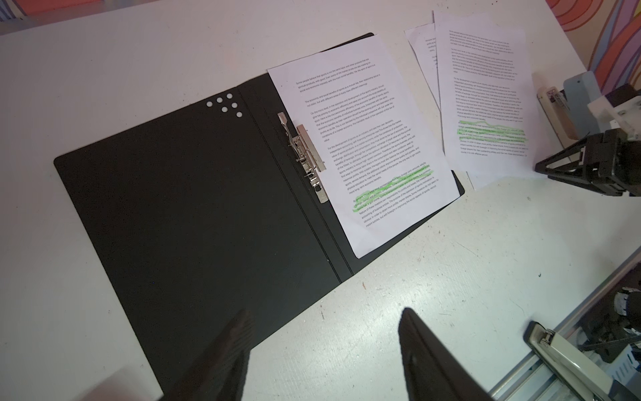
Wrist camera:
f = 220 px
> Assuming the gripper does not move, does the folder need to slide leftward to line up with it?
Nope.
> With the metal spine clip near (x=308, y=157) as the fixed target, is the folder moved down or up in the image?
Up.
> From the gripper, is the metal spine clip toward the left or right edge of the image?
Left.
